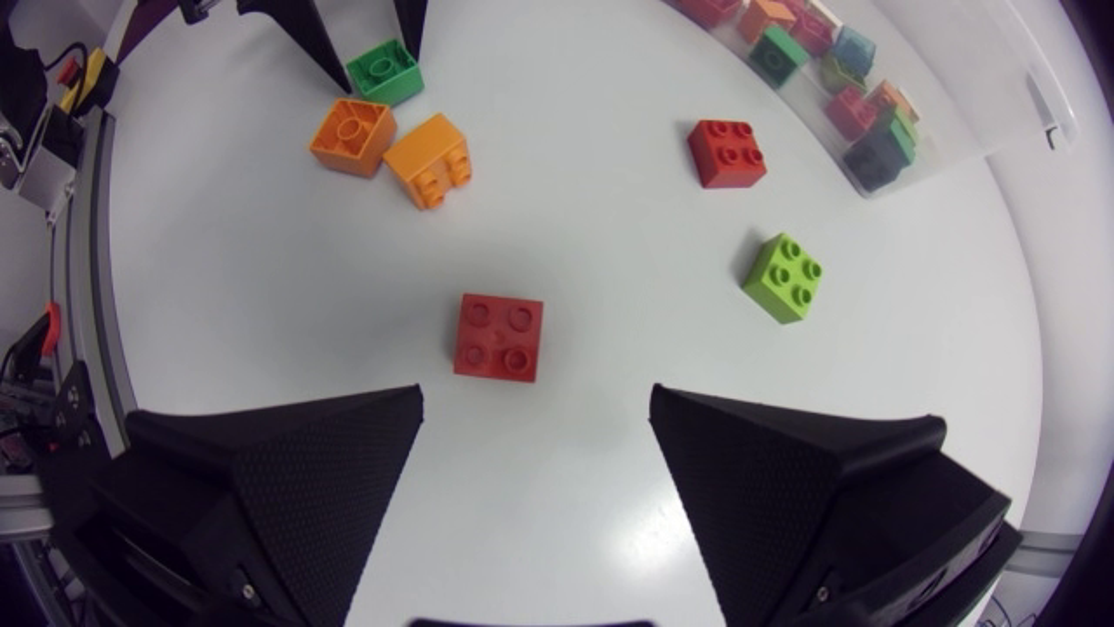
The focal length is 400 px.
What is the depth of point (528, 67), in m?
0.198
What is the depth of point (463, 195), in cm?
17.9
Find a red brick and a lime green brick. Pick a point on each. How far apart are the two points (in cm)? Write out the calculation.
Red brick: at (500, 335), depth ≈ 14.9 cm
Lime green brick: at (785, 277), depth ≈ 16.0 cm
Difference in the image plane ≈ 13.1 cm
Depth difference = 16.0 - 14.9 = 1.1 cm
Total distance = √(difference in the image plane² + depth difference²) = √(13.1² + 1.1²) = 13.1 cm
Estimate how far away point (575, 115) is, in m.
0.192
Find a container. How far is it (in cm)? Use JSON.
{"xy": [836, 87], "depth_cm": 16.2}
